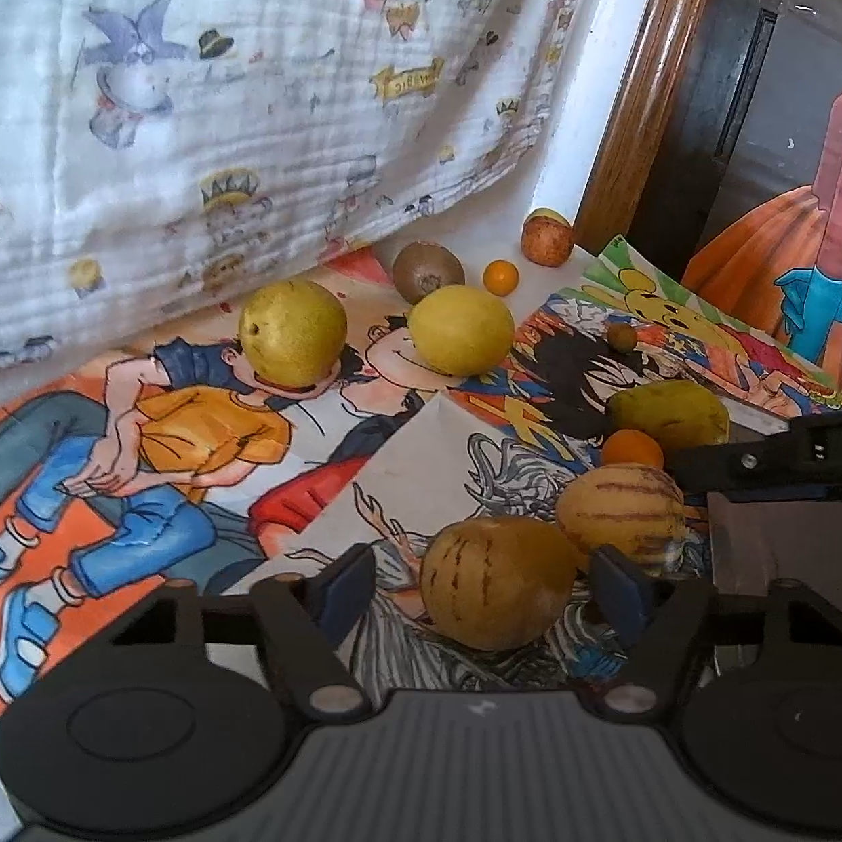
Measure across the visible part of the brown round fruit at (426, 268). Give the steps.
True span ≈ 4.9 cm
Endpoints: (393, 281), (455, 257)
Apparent span = √((455 - 393)² + (281 - 257)²) = 66 px
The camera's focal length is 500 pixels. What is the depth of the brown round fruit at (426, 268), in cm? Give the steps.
Depth = focal length · true span / apparent span = 500 · 4.9 / 66 = 37.1 cm
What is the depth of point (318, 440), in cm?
21.9
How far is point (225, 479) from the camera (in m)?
0.181
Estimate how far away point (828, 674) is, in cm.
5.5
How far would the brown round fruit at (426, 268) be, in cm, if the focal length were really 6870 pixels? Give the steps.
Depth = focal length · true span / apparent span = 6870 · 4.9 / 66 = 510.0 cm
